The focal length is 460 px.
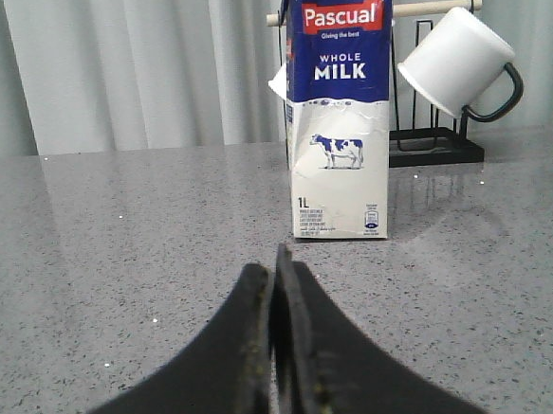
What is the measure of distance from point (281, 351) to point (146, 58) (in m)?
0.651

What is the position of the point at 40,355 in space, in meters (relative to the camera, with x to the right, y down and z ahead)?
(-0.134, 0.084, 0.268)

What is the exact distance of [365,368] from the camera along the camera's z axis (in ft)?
0.222

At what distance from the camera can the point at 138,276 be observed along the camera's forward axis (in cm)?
34.6

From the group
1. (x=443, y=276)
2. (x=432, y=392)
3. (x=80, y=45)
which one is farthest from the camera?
(x=80, y=45)

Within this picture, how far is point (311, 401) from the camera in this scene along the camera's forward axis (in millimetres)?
63

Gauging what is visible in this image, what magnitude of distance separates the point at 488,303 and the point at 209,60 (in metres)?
0.537

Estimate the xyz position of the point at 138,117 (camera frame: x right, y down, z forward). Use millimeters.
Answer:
(-211, -138, 709)

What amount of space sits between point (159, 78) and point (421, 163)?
395 millimetres

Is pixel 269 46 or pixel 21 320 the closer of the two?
pixel 21 320

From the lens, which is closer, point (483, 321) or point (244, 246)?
point (483, 321)

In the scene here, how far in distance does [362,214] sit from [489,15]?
483 mm

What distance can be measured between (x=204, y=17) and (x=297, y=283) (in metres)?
0.638

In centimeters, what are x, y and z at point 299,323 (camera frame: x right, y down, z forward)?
(0.4, 2.0, 8.3)

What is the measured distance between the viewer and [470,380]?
22.8 centimetres

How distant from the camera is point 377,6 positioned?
30.3cm

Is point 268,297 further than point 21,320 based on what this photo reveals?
No

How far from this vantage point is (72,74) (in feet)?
2.223

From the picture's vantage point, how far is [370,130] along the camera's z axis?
0.333 metres

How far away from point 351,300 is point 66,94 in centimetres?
57.9

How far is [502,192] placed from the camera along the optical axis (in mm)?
449

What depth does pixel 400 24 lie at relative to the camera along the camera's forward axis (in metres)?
0.607

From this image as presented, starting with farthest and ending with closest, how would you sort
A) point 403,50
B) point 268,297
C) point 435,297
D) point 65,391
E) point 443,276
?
point 403,50, point 443,276, point 435,297, point 65,391, point 268,297
